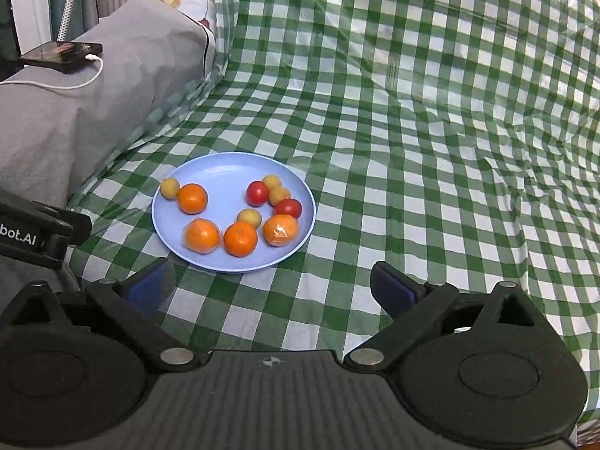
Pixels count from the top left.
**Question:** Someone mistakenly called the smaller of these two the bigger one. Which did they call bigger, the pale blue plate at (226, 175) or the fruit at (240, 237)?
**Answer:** The fruit.

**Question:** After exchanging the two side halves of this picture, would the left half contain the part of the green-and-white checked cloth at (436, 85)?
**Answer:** Yes.

